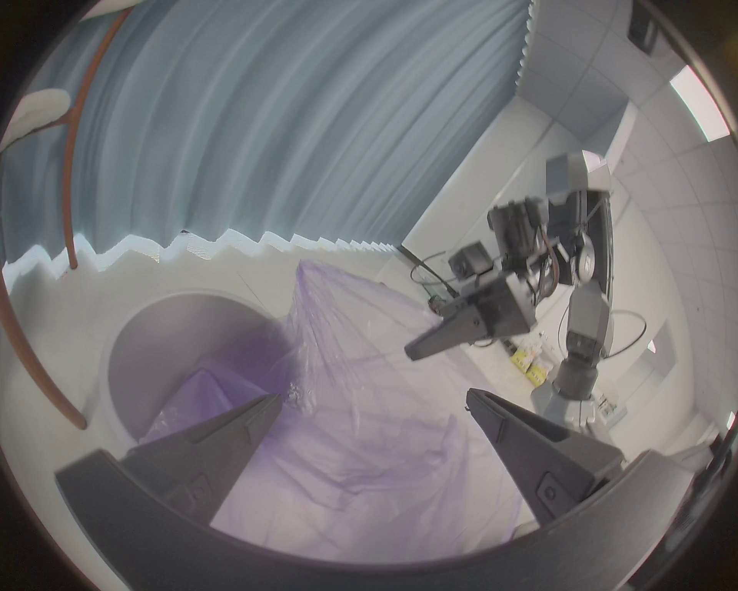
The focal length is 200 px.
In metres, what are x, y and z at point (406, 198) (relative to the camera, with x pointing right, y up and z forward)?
(0.340, 0.877, 1.665)

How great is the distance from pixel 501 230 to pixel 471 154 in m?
2.715

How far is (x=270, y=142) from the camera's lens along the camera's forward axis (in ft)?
1.824

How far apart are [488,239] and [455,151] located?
3.615ft

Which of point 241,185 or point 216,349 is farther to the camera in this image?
point 241,185

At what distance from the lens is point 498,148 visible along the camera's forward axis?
182.6cm

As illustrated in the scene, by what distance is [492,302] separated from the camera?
0.150m

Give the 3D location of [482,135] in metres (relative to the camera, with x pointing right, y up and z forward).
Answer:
(1.410, 1.985, 1.819)

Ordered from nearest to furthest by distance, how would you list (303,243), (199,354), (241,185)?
(199,354)
(241,185)
(303,243)

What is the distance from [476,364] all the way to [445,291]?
105.4 centimetres

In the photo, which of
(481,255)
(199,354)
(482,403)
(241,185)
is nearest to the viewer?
(482,403)

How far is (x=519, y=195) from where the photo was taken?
73.84 inches

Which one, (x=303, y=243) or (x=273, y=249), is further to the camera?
(x=303, y=243)

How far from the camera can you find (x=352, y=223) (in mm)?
1322

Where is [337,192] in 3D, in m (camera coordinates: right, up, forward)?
(-0.164, 0.551, 0.979)

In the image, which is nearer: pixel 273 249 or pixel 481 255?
pixel 481 255

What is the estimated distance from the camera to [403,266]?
2.122 meters

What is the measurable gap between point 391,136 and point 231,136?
0.837 metres

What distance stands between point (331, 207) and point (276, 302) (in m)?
0.666

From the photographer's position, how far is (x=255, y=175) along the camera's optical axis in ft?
2.006

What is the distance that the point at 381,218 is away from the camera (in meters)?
1.587

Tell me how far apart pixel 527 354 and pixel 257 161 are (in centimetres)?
290.3

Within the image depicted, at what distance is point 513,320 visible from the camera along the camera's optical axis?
13.6 centimetres
